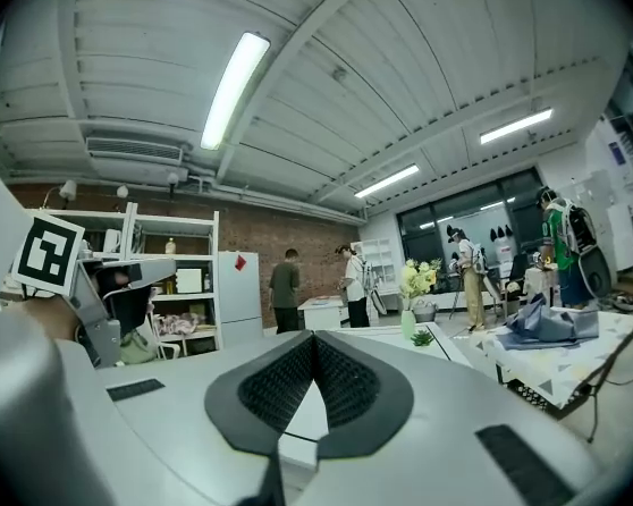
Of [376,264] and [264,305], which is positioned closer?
[264,305]

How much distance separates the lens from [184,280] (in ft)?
5.127

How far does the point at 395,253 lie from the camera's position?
3999mm

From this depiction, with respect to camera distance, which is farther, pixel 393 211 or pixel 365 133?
pixel 393 211

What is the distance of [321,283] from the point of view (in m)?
3.642

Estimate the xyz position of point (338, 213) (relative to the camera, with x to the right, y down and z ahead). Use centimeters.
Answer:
(49.9, -88.2, 379.4)

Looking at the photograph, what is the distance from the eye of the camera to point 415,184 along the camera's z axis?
3.412 m

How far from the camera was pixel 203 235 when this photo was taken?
7.359 feet

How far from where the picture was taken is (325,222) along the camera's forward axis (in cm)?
407.6

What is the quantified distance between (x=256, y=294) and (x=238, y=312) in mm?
318

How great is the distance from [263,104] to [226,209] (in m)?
1.730

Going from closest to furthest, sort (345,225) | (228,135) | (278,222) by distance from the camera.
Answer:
1. (228,135)
2. (278,222)
3. (345,225)

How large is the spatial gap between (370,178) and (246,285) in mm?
2902

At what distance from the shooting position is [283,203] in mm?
3001

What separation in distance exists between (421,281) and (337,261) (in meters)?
3.496

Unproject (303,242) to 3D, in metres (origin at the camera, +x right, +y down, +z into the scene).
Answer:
(-0.272, -0.221, 3.537)

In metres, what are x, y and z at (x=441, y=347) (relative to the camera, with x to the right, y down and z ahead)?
(0.434, 0.331, 0.478)

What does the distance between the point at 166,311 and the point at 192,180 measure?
6.070 feet

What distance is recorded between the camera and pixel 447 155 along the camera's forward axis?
7.802ft

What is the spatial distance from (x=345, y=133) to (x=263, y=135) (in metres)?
1.066

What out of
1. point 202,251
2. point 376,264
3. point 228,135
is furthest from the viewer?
point 376,264

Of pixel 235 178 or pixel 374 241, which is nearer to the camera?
pixel 235 178

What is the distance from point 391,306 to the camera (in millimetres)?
3979
